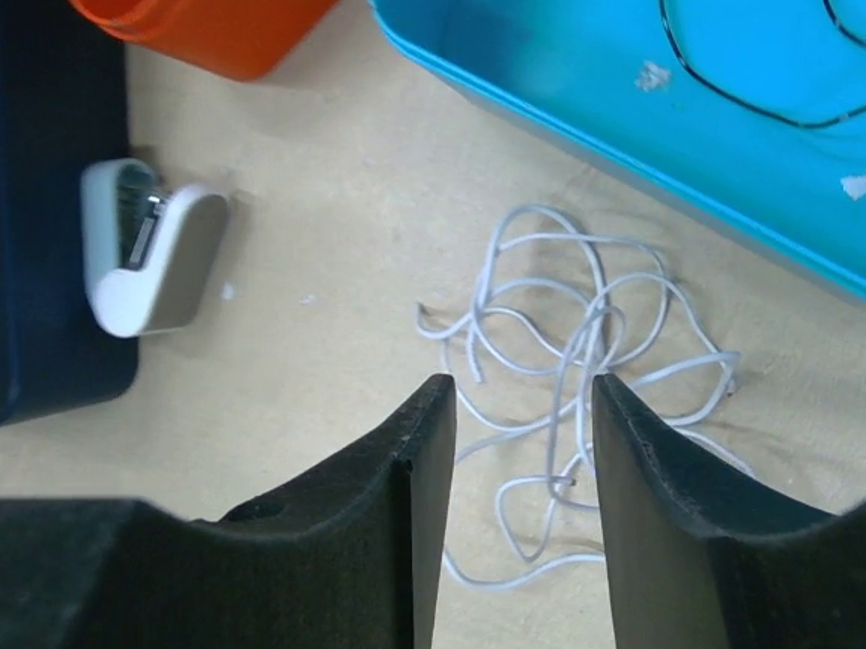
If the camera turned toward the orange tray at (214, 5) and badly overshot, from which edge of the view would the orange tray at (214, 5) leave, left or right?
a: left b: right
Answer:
b: right
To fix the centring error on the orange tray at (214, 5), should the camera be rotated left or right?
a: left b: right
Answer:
a: left
